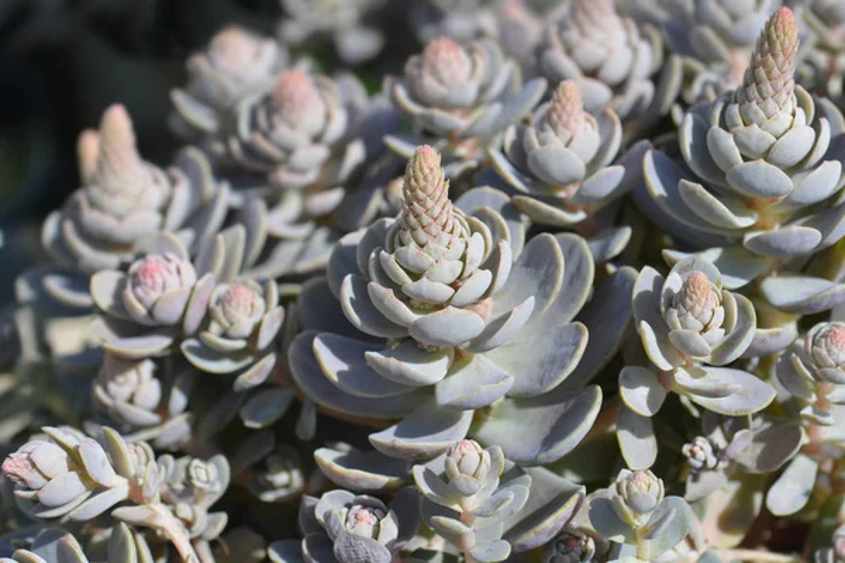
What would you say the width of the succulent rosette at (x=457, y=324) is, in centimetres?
Roughly 6.2 centimetres
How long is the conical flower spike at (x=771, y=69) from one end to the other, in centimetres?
Roughly 2.2 centimetres
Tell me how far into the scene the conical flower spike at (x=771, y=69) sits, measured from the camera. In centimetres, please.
Roughly 28.1 centimetres
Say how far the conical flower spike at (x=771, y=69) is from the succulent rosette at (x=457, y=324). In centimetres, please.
Roughly 7.7 centimetres
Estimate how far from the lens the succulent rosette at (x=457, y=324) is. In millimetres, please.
Roughly 275 millimetres
